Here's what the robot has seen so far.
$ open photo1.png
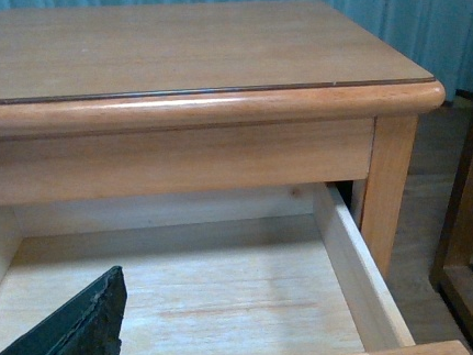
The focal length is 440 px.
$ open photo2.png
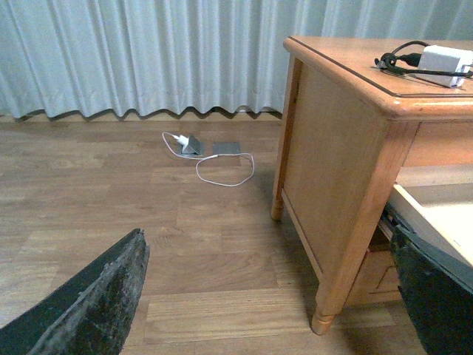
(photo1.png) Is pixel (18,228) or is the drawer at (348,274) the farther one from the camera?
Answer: Pixel (18,228).
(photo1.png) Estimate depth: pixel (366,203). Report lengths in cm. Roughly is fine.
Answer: 40 centimeters.
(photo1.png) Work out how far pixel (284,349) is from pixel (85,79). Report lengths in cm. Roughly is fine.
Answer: 27 centimeters.
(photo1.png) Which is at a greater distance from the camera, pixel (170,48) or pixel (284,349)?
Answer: Pixel (170,48).
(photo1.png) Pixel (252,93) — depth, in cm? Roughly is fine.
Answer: 33 centimeters.
